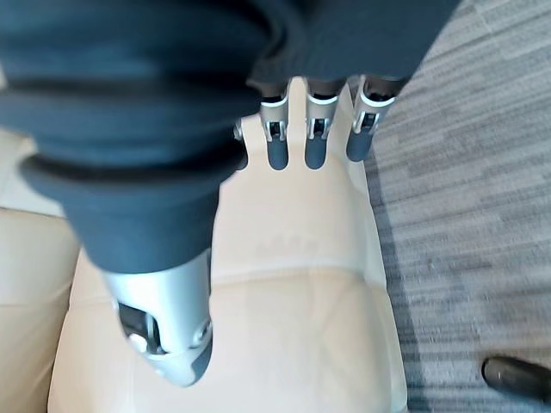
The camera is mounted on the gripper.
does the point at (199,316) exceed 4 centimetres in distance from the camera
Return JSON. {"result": true}
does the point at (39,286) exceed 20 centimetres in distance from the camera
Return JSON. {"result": true}
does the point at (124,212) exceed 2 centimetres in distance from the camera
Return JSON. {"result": true}
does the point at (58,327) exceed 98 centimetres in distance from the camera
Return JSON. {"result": false}
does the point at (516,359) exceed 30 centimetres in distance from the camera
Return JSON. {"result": true}
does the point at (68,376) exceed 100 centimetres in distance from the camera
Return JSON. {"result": false}
